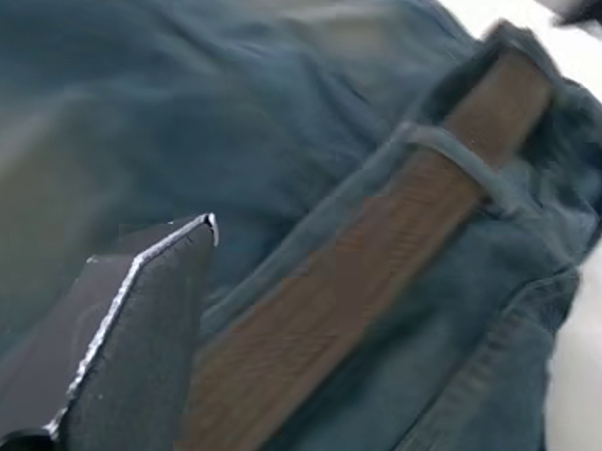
Operator: Tell me how far into the scene pixel (455, 370) sits, measured from the camera. I need it in cm.
Robot: approx. 23.5 centimetres
Operator: Farther one, pixel (355, 139) or pixel (89, 87)?
Robot: pixel (355, 139)
Operator: Camera-to-pixel (323, 97) range, in cm?
Robot: approx. 32.7 centimetres
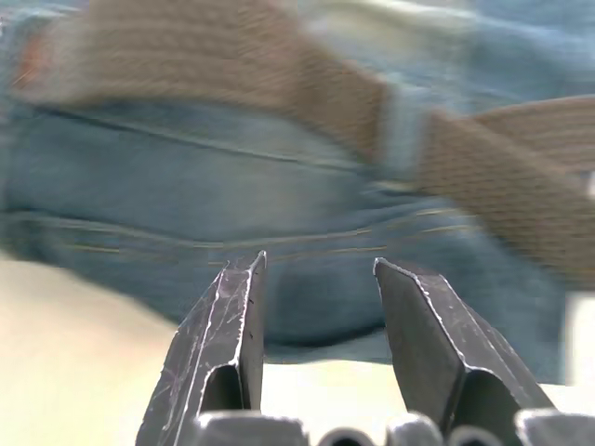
Operator: Tell me how far into the scene pixel (240, 296) sits, measured from the camera. I need it in cm.
Robot: approx. 7.0 centimetres
Operator: Farther one, pixel (192, 344) or pixel (370, 203)?
Robot: pixel (370, 203)
Operator: Camera-to-pixel (452, 418) range, in cm?
Robot: approx. 6.3 centimetres
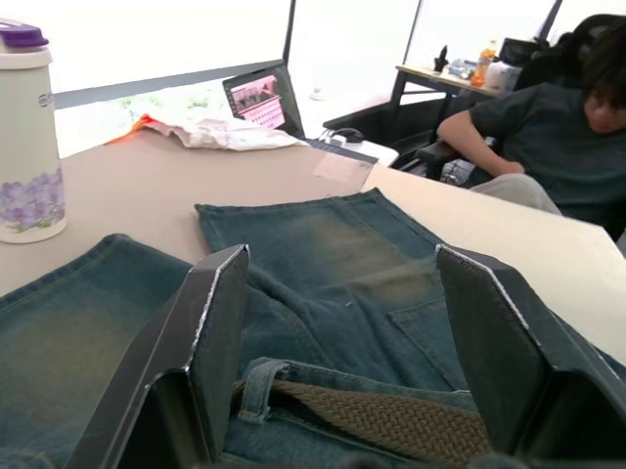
Operator: Tell me how far into the scene pixel (118, 233) sits, measured from the camera. I need it in cm.
Robot: approx. 37.7 centimetres
Operator: Farther one, pixel (199, 435) or pixel (455, 385)?
Robot: pixel (455, 385)
Operator: Camera-to-pixel (260, 443) range, in cm?
Robot: approx. 22.6 centimetres
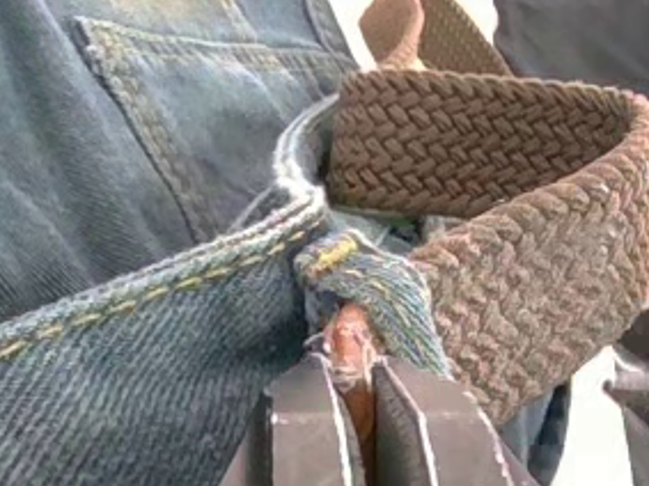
Operator: Tell me how far into the scene pixel (585, 33) sits, measured from the camera. I need it in cm.
Robot: approx. 96.3 centimetres
Operator: Farther one, pixel (260, 333) or pixel (175, 104)?
Robot: pixel (175, 104)
Operator: Camera-to-pixel (528, 124) range, in cm?
Robot: approx. 18.0 centimetres
